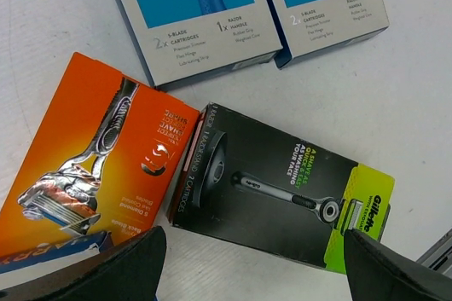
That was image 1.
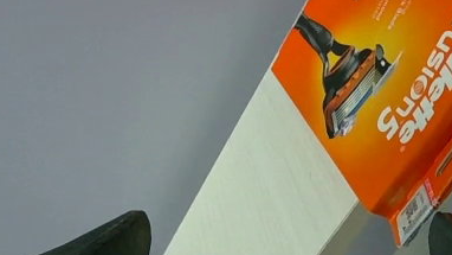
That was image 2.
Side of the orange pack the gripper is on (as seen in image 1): right
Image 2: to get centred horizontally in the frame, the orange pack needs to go left.
